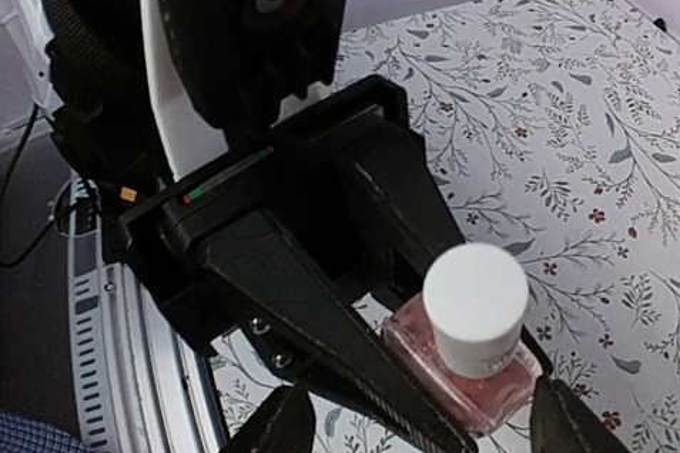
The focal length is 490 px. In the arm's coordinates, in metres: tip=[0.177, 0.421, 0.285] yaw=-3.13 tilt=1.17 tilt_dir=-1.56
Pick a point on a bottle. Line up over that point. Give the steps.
Bottle: at (456, 332)
Spot straight below the gripper: (419, 407)
Error right in the picture ≈ 0.006 m
Error up in the picture ≈ 0.001 m
Picture right, in the arm's axes = (cos(yaw), sin(yaw)) = (cos(-3.13), sin(-3.13)) = (-1.000, -0.012)
Picture up, in the arm's axes = (-sin(yaw), cos(yaw)) = (0.012, -1.000)
Move = error right · picture right + error up · picture up = 0.006 · (-1.000, -0.012) + 0.001 · (0.012, -1.000) = (-0.006, -0.001) m
Target = tip + move = (0.177, 0.421) + (-0.006, -0.001) = (0.171, 0.420) m
Length of the move = √((-0.006)² + (-0.001)²) = 0.006 m
Already lined up (within 0.02 m)? 0.006 < 0.02, so yes
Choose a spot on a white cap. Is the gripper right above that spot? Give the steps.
White cap: at (475, 285)
Spot straight below the gripper: (419, 407)
Error right in the picture ≈ 0.009 m
Error up in the picture ≈ 0.008 m
Picture right, in the arm's axes = (cos(yaw), sin(yaw)) = (cos(-3.13), sin(-3.13)) = (-1.000, -0.012)
Picture up, in the arm's axes = (-sin(yaw), cos(yaw)) = (0.012, -1.000)
Move = error right · picture right + error up · picture up = 0.009 · (-1.000, -0.012) + 0.008 · (0.012, -1.000) = (-0.009, -0.008) m
Target = tip + move = (0.177, 0.421) + (-0.009, -0.008) = (0.168, 0.413) m
Length of the move = √((-0.009)² + (-0.008)²) = 0.012 m
Lined up (within 0.02 m)? 0.012 < 0.02, so yes
